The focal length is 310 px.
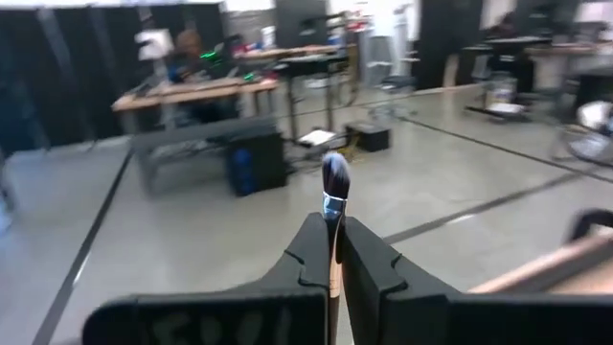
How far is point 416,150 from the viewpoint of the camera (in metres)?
3.14

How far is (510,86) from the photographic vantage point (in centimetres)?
397.6

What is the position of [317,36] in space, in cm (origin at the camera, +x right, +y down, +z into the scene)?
(8.0, -134.6, 300.8)

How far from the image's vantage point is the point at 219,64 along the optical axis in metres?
2.91

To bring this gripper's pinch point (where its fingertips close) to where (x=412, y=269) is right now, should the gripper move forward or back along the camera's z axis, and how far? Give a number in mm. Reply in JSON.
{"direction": "back", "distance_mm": 42}

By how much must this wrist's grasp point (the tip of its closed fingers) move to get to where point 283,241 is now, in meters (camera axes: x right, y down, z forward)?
(-0.168, 0.390, 1.826)

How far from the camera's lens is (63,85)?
3.68 metres

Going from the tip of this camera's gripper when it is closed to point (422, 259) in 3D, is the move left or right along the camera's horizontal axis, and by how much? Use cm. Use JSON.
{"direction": "right", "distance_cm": 61.1}

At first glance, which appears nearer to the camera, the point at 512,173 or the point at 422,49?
the point at 512,173

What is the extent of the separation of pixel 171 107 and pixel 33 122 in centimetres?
250.4

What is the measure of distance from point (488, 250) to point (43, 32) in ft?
15.70

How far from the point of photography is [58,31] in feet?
11.43

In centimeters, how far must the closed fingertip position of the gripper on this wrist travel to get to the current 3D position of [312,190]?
241.6

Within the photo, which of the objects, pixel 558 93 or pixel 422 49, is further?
pixel 422 49

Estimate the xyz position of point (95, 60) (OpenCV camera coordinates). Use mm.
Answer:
(-2575, -1376, 3691)

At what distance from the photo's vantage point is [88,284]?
1695 mm

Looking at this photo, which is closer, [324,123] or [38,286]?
[38,286]

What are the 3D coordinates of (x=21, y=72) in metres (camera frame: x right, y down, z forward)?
(-3.280, -1.173, 3.502)

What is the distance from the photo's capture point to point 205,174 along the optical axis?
2.99m

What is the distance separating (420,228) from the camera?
1957mm

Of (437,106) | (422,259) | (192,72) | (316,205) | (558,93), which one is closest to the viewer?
(422,259)

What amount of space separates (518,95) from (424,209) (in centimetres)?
285.5

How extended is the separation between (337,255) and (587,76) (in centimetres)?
411.8

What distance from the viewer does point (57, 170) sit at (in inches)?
135.03

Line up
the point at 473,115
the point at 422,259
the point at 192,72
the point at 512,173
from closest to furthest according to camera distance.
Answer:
1. the point at 422,259
2. the point at 512,173
3. the point at 192,72
4. the point at 473,115

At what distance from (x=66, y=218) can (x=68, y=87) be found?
85.33 inches

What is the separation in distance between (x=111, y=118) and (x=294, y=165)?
2.70 metres
